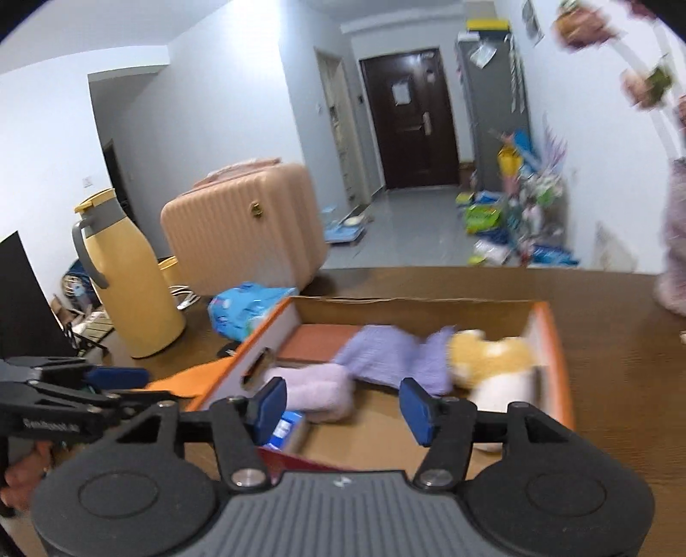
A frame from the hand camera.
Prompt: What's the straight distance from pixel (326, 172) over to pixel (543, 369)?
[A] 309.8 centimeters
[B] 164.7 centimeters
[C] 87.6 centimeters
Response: [A] 309.8 centimeters

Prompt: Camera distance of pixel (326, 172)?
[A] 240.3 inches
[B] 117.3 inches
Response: [B] 117.3 inches

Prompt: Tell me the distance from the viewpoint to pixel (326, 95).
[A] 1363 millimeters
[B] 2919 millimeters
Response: [B] 2919 millimeters

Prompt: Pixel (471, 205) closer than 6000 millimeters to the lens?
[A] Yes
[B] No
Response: [A] Yes

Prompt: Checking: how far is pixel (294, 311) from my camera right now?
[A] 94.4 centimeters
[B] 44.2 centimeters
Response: [B] 44.2 centimeters

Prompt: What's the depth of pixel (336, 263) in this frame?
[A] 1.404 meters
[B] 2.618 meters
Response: [B] 2.618 meters

